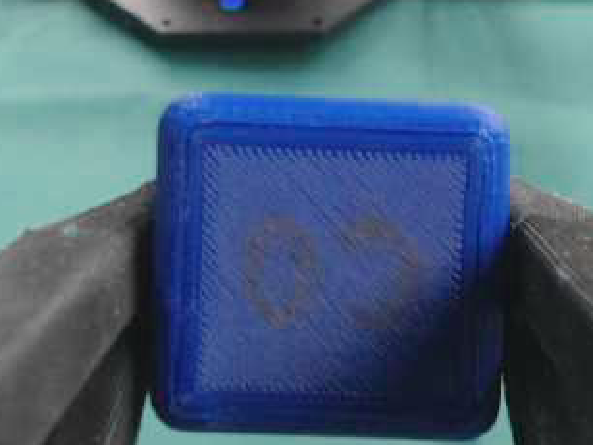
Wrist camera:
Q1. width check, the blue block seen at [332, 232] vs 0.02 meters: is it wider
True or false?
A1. True.

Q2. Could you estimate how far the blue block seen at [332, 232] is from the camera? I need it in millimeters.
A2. About 147 millimeters.

